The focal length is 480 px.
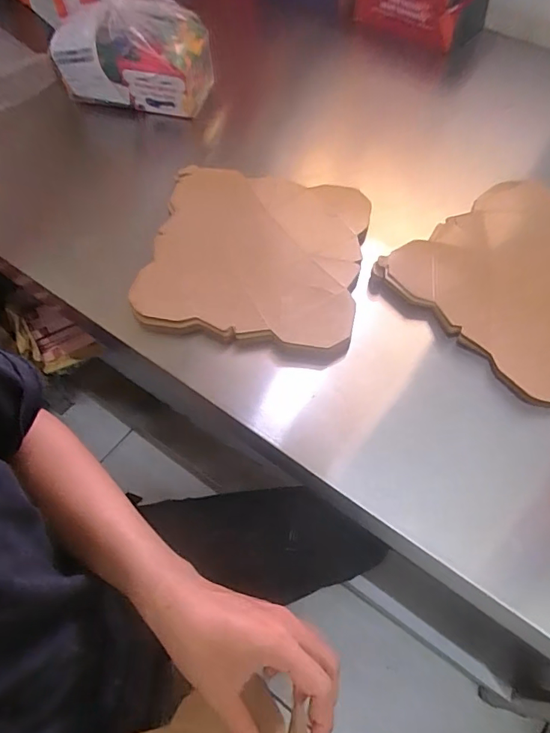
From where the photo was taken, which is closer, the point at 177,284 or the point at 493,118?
the point at 177,284

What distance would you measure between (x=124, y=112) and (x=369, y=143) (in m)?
0.544

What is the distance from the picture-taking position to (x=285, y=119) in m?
1.133

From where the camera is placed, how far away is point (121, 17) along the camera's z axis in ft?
2.225

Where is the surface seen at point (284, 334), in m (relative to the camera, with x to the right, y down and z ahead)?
(0.010, -0.030, 0.497)

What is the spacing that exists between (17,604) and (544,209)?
650mm

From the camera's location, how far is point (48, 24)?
36.18 inches

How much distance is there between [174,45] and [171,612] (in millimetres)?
701

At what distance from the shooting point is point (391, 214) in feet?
3.935

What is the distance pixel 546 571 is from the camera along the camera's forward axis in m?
0.562

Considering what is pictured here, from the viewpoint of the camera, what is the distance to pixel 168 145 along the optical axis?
0.759 m

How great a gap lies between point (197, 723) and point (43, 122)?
0.867m

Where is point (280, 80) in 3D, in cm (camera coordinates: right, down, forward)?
(1.1, -59.2, 106.7)

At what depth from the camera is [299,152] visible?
45.78 inches

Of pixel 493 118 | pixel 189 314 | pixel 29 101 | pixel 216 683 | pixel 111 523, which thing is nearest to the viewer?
pixel 216 683

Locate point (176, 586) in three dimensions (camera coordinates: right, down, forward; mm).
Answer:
(-74, 166, 342)

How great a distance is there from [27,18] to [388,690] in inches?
60.64

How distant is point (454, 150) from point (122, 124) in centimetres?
65.2

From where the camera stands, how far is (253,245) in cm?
56.5

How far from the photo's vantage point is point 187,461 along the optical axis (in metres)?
1.126

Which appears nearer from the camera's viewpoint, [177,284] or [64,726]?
[64,726]

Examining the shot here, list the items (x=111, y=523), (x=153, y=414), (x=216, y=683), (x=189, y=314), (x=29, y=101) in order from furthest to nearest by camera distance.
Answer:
1. (x=153, y=414)
2. (x=29, y=101)
3. (x=189, y=314)
4. (x=111, y=523)
5. (x=216, y=683)

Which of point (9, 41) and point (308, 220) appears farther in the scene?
point (9, 41)
